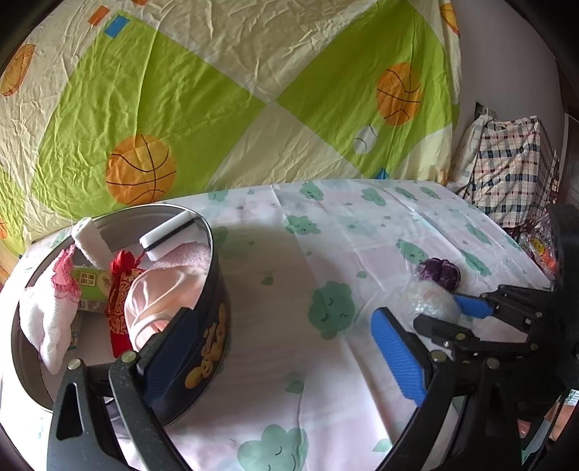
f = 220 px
Say the depth of pixel (441,159). Answer in meters.
0.434 m
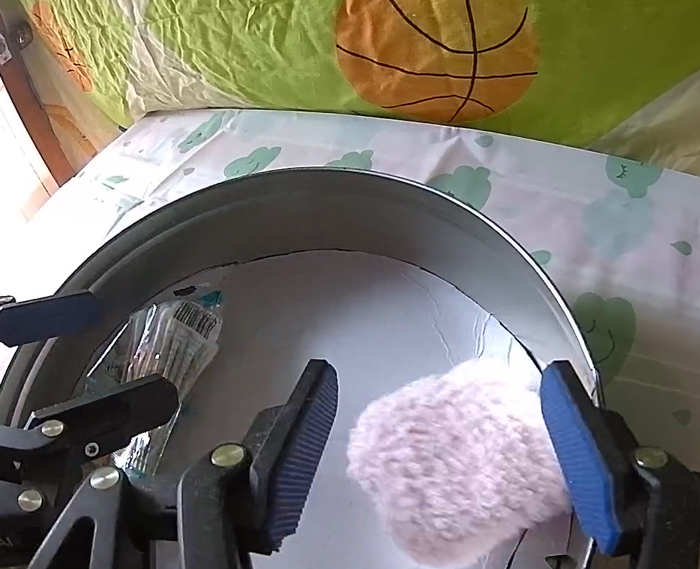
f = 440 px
Say the depth of pixel (399,204). Answer in meters.
0.205 m
